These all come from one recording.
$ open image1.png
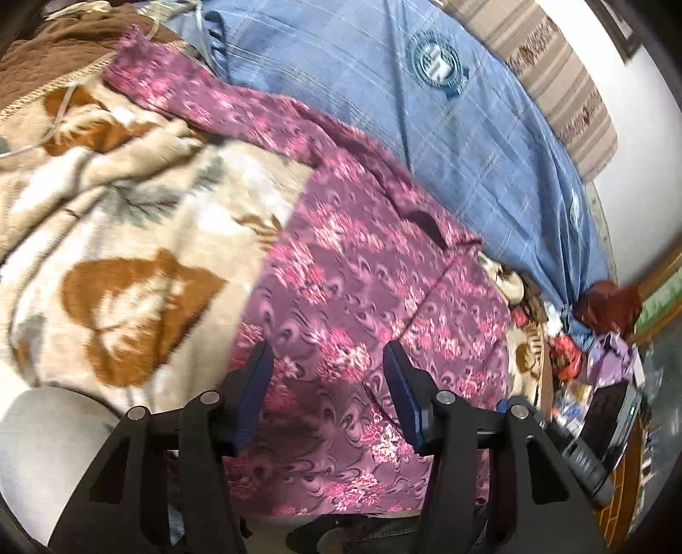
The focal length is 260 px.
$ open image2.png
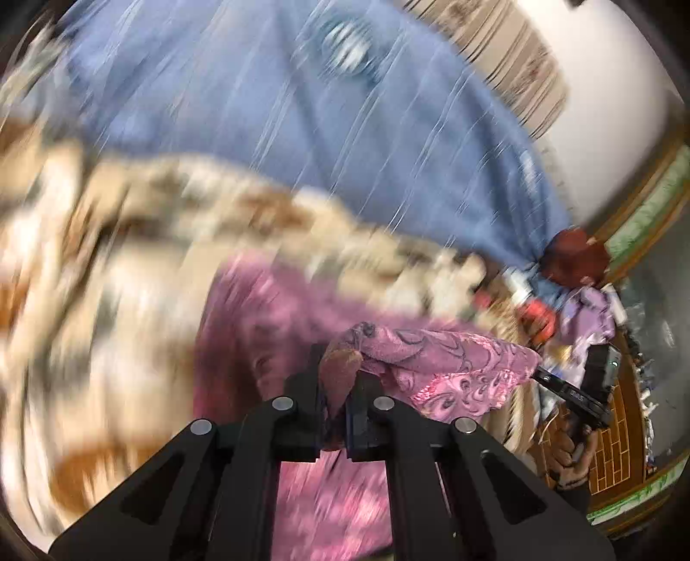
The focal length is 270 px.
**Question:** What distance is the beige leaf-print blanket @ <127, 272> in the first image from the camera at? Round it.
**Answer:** Approximately 18 centimeters

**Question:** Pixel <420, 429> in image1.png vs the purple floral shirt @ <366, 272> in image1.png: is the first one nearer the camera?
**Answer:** Yes

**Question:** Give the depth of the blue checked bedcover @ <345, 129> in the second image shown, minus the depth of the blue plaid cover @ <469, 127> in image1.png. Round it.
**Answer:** -6 centimeters

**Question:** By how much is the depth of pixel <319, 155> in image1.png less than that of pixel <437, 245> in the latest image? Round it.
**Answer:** 19 centimeters

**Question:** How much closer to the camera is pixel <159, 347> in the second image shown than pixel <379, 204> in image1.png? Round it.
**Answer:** 22 centimeters

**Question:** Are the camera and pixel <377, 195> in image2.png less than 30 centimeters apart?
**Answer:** No

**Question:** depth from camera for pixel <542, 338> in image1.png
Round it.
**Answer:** Approximately 56 centimeters

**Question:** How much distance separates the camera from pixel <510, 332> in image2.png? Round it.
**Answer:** Approximately 57 centimeters

